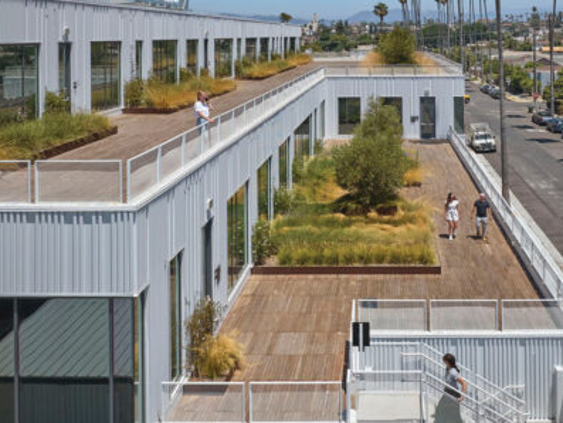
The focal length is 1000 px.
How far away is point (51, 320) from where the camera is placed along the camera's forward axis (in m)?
13.6

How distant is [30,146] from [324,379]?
7546mm

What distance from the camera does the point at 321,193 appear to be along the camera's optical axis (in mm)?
37692

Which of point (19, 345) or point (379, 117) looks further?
point (379, 117)

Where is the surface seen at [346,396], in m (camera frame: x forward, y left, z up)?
(15.08, -0.99, -2.79)

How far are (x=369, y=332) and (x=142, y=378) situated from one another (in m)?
4.67

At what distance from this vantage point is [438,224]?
105 feet

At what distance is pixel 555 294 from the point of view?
19.9 meters

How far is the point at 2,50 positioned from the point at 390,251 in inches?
423

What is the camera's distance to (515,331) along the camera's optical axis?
18.5 metres

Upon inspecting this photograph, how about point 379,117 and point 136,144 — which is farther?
point 379,117

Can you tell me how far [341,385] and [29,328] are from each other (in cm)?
470

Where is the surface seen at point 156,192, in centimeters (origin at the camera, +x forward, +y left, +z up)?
(1458, 181, 28)

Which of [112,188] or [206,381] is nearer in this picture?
[112,188]

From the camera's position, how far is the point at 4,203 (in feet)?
44.3

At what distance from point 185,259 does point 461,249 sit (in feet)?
42.6

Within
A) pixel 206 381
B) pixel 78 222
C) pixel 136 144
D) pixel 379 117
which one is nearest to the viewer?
pixel 78 222

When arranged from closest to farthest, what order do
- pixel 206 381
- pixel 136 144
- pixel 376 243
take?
pixel 206 381
pixel 136 144
pixel 376 243

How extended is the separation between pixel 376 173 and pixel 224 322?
1444 cm

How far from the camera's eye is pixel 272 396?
1495cm

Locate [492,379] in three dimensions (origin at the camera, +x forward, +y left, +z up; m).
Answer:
(18.59, -3.95, -3.14)

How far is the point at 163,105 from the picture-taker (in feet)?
104

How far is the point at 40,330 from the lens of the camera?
13.6m
